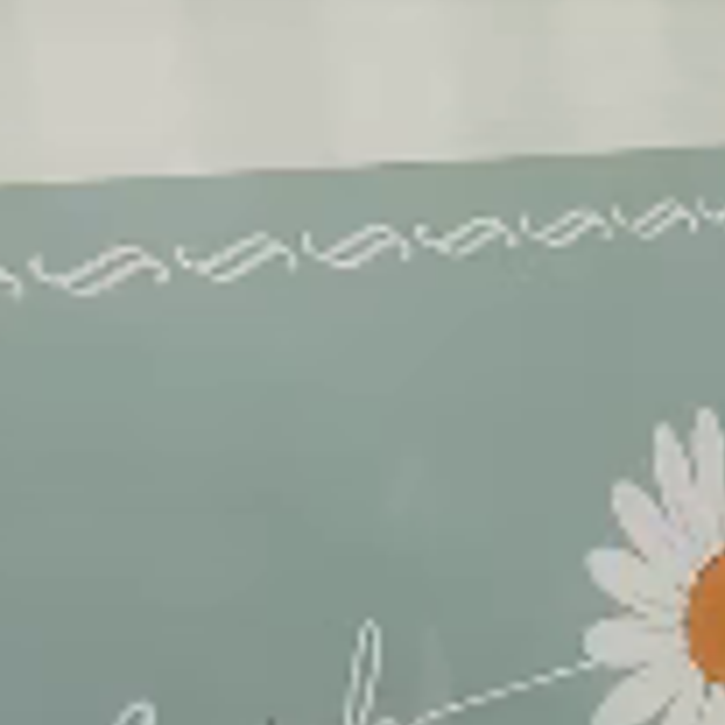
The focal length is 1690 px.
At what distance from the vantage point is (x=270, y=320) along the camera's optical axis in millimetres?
375

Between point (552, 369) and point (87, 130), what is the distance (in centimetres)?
13.8

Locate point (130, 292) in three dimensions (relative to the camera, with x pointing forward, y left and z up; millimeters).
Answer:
(353, 48, 15)

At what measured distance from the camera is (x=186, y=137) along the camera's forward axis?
36.4 centimetres

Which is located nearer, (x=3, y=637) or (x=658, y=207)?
(x=3, y=637)

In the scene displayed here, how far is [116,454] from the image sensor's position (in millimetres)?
349

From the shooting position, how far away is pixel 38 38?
0.344 m

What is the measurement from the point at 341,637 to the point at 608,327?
11.5 centimetres

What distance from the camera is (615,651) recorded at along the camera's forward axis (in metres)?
0.437

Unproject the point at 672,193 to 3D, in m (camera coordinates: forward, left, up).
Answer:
(0.457, -0.082, 0.044)

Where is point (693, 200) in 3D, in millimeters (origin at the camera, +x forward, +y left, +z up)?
(462, -88, 43)

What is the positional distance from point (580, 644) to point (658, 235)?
0.110 metres

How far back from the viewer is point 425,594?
0.398 meters

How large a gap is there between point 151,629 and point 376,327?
90 mm

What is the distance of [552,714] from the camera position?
16.60 inches

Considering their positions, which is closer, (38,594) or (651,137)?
(38,594)

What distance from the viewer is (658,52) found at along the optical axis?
17.92 inches

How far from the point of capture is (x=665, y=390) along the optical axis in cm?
45.2

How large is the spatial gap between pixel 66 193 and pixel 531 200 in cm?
12.9

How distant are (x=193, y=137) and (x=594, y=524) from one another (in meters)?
0.148
